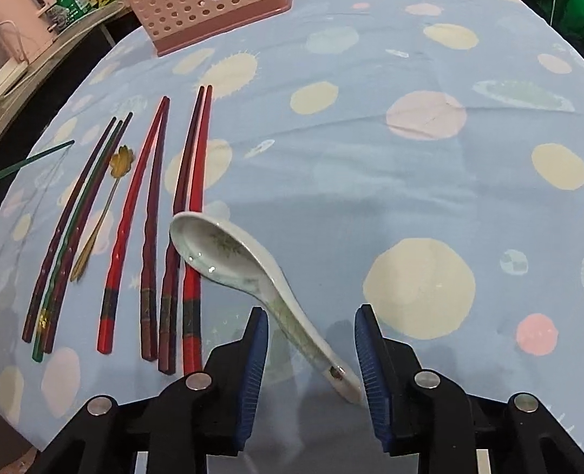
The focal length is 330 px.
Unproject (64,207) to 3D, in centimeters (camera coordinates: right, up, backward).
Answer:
(-21.1, 2.7, -25.7)

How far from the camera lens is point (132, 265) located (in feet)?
0.63

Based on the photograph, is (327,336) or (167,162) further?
(167,162)

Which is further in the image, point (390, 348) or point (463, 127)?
point (463, 127)

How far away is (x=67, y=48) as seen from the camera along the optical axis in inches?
18.39

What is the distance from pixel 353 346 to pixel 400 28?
262mm

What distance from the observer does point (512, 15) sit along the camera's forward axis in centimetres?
22.6

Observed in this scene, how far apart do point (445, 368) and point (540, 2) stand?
0.93m

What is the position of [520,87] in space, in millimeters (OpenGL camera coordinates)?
(154, 103, -172)

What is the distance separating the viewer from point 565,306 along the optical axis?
106mm

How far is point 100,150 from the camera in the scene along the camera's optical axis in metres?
0.28

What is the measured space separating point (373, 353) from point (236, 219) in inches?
4.59

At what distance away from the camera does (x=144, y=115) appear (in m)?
0.29

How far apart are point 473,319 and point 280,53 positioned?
0.26 meters

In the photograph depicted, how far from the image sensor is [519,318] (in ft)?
0.37

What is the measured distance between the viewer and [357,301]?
0.14m

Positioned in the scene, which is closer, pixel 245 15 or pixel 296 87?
pixel 296 87

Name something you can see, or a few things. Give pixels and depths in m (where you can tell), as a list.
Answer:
- white ceramic soup spoon (233, 261): 0.160 m
- thin green rod (11, 170)
